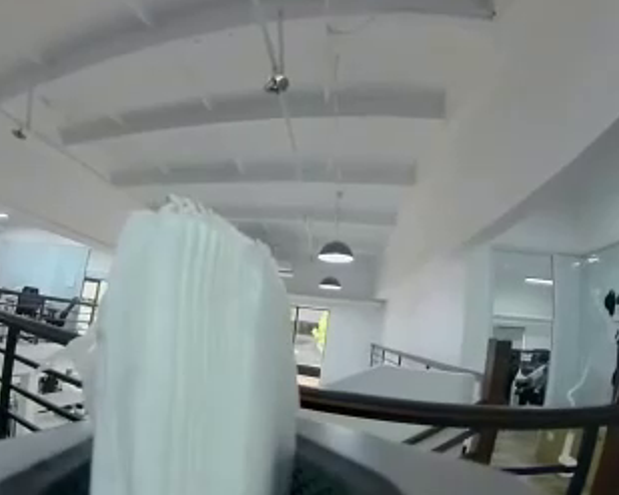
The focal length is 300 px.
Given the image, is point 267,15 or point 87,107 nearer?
point 267,15

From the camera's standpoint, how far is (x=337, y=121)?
3.661m

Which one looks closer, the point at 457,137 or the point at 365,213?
the point at 457,137

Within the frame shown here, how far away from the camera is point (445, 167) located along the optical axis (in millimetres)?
3545

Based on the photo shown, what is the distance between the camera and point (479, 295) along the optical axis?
3.421m

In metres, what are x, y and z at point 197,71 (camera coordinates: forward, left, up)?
(2.818, 1.082, 1.913)

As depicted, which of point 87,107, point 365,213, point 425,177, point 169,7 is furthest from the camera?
point 365,213

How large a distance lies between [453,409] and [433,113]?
10.846 feet

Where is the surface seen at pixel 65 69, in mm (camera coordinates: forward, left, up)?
(2210, 2404, 1970)

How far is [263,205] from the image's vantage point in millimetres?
6077

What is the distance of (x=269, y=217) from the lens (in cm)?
612.9

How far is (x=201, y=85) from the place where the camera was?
304.8cm

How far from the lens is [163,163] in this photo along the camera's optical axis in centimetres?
472.8

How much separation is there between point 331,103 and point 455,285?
8.347 ft

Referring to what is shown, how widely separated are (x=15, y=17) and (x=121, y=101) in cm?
166.0

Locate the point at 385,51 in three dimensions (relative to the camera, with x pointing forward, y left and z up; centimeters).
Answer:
(268.9, -80.7, 180.7)

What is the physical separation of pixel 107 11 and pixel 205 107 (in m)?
1.709

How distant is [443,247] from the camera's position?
3537 mm

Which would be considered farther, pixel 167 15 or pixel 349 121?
pixel 349 121

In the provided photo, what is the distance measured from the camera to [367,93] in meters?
3.313

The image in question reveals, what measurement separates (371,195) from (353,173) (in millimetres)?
740

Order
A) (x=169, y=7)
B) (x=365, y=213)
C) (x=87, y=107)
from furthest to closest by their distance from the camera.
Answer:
1. (x=365, y=213)
2. (x=87, y=107)
3. (x=169, y=7)

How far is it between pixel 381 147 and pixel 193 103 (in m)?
2.598
